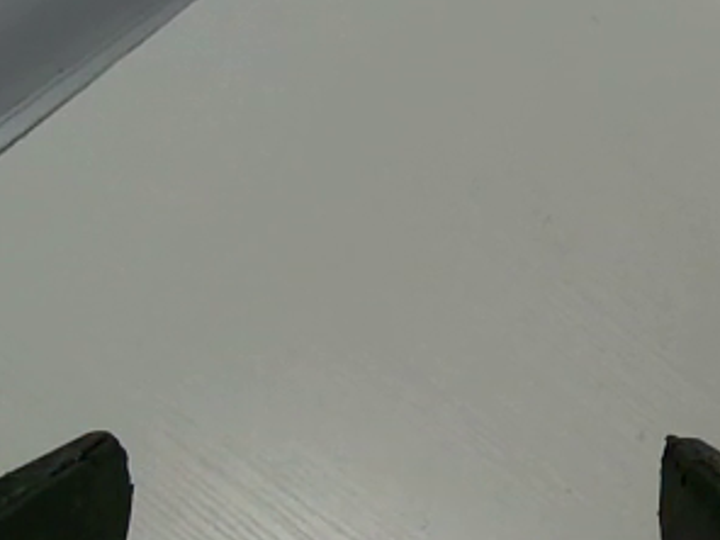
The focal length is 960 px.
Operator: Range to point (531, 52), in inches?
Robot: 22.5 in
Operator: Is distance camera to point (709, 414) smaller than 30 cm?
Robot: No
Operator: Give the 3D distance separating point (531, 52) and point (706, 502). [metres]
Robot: 0.482 m
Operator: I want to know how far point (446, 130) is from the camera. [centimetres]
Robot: 52.7 cm
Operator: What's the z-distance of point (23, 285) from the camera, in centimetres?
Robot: 42.9 cm
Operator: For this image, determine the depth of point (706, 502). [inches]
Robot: 4.7 in
